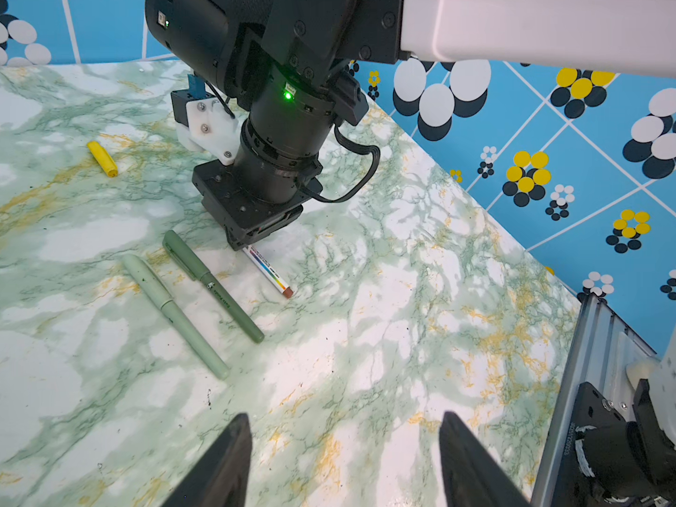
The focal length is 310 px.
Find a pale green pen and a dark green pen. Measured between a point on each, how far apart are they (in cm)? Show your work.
Pale green pen: pixel (141, 272), depth ≈ 28.0 cm
Dark green pen: pixel (182, 254), depth ≈ 30.5 cm
Gap in the image plane ≈ 2.7 cm
Depth gap = 30.5 − 28.0 = 2.5 cm
Total distance = √(gap in the image plane² + depth gap²) = √(2.7² + 2.5²) = 3.7 cm
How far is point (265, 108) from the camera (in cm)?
20.2
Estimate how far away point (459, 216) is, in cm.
55.4
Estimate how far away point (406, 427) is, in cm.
31.0
